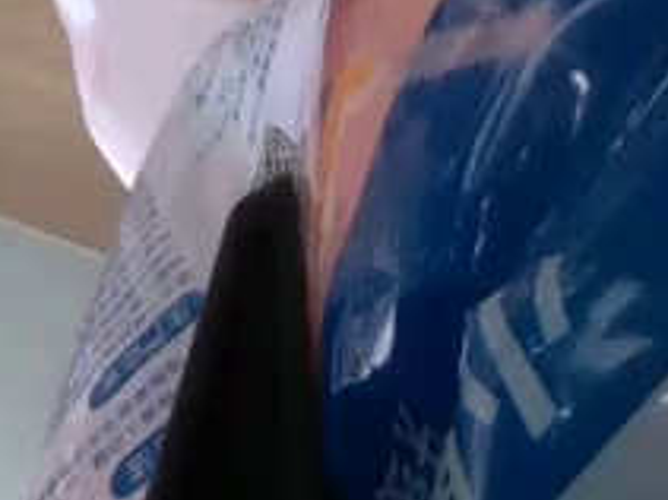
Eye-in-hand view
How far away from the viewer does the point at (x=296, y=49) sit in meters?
0.112 m.
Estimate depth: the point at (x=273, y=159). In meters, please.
0.113 m.
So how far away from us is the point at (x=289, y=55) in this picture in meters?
0.113 m.
